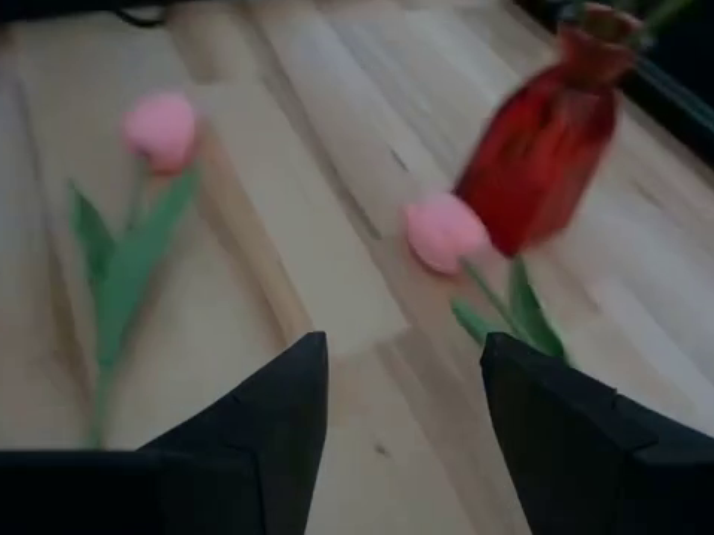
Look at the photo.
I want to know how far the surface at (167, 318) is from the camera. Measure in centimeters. Its depth is about 21.3 centimeters.
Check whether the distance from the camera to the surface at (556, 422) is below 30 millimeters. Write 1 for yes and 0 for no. 0
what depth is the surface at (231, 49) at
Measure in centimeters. Roughly 33.1 centimeters from the viewpoint.
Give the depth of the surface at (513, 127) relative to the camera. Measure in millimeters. The depth is 218 millimeters.
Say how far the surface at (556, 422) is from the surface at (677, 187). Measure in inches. My estimate is 11.7 inches.
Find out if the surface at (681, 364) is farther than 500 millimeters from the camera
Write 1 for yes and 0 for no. 0
